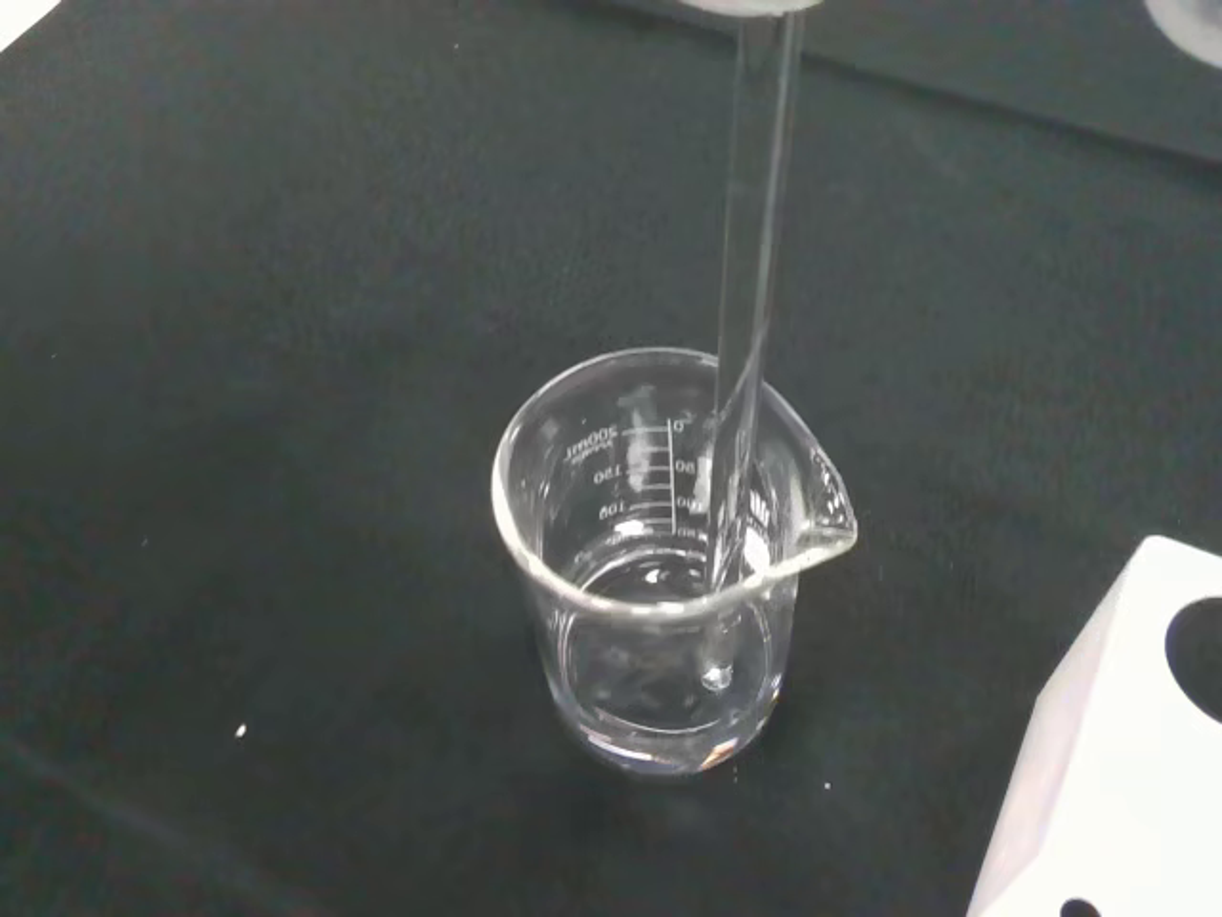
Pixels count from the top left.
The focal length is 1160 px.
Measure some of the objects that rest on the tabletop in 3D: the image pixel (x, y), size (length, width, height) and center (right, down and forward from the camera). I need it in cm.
clear glass beaker: [600, 480]; [6.8, 6.7, 9.6]; [1.2, 2.9, 28.0] cm

